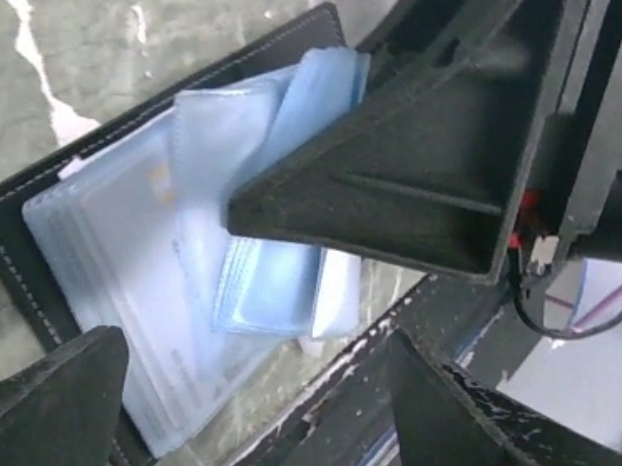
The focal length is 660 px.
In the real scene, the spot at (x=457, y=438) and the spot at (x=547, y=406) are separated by 19.0 inches, point to point.
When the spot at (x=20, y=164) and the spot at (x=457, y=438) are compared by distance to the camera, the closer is the spot at (x=457, y=438).
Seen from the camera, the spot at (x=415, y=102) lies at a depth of 6.8 inches.
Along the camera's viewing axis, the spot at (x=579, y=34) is 6.0 inches out.
